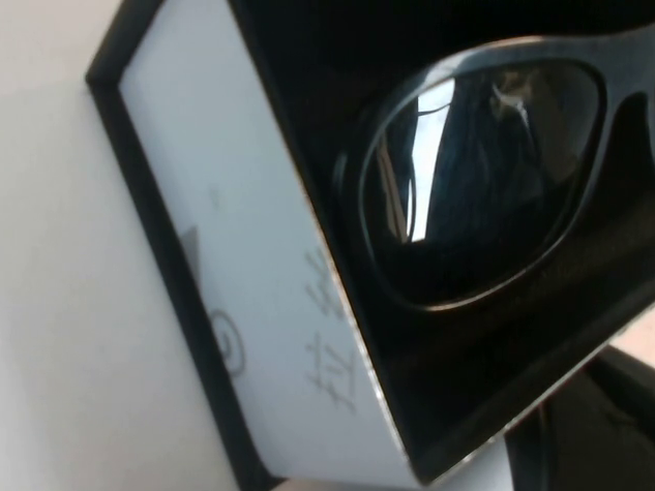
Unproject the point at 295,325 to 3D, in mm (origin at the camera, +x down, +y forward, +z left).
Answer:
(9, 70, 4)

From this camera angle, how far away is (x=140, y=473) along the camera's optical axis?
0.080m

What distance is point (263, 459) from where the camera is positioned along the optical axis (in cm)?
8.4

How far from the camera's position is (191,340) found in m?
0.086

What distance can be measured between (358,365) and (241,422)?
0.096 ft

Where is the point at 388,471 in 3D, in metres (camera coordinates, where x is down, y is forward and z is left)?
(0.023, 0.063, -0.006)

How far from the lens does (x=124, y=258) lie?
0.281 ft

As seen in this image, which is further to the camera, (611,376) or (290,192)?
(611,376)

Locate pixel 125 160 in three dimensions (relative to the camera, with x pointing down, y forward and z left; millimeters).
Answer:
(-12, 87, 28)

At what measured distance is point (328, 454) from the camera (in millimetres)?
71

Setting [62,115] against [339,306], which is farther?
[62,115]

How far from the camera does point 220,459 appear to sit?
0.085m

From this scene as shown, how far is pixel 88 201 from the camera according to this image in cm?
8.5

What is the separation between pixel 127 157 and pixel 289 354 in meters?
0.037

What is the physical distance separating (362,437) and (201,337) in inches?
1.19

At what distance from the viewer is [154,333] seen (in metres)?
0.085

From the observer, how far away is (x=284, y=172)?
0.064 m

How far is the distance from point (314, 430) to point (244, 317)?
0.016 meters

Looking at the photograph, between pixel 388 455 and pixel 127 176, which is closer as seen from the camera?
pixel 388 455
